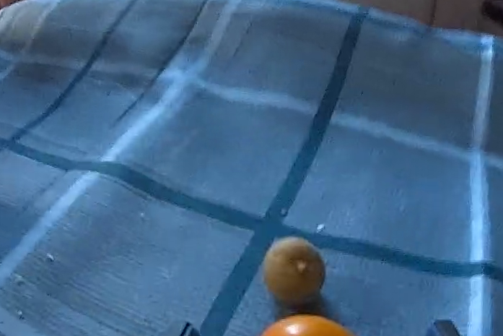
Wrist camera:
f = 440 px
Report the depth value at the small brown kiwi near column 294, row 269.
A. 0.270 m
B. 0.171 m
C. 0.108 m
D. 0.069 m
B
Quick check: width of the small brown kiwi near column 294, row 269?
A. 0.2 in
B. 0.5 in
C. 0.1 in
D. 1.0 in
D
